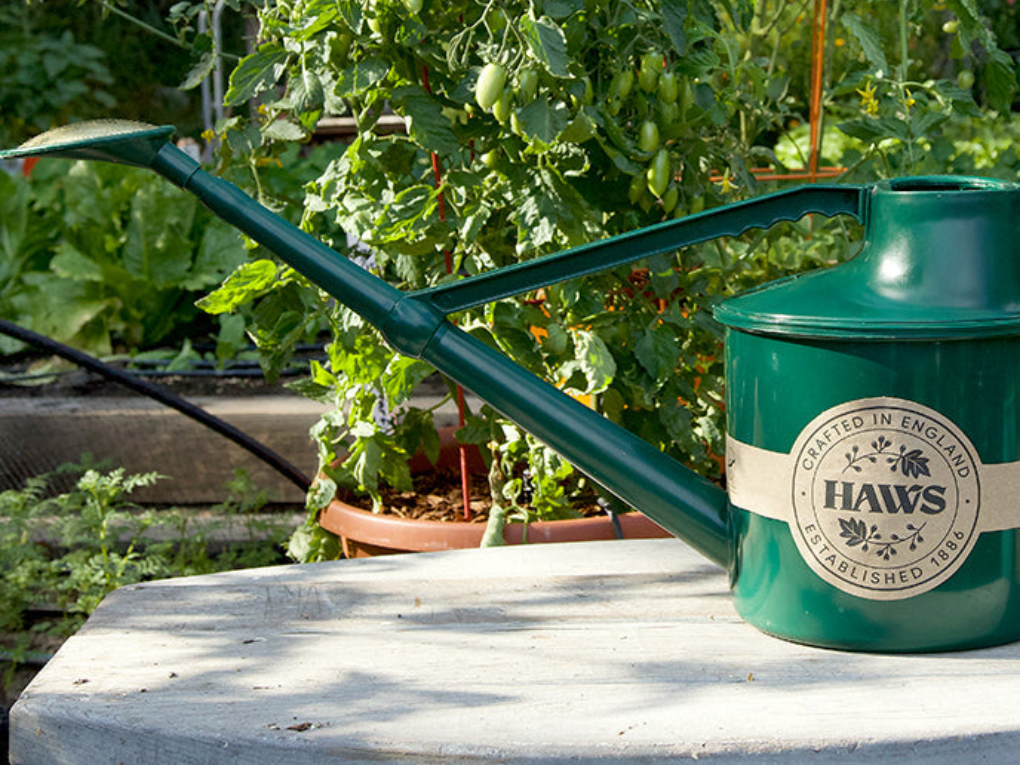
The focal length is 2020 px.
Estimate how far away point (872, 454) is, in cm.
108.3
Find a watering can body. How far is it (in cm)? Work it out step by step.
Position in the image: (903, 433)
Opposite edges: (872, 647), (943, 184)
Size in pixels = √((943 − 872)² + (647 − 184)²) = 468 px
Real size ≈ 25.6 cm
Distance = focal length × real size / size in pixels = 2020 × 25.6 / 468 = 110.5 cm
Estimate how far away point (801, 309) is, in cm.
111.1
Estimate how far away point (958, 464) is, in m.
1.08
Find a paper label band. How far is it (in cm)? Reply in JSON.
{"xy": [891, 495], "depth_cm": 107.7}
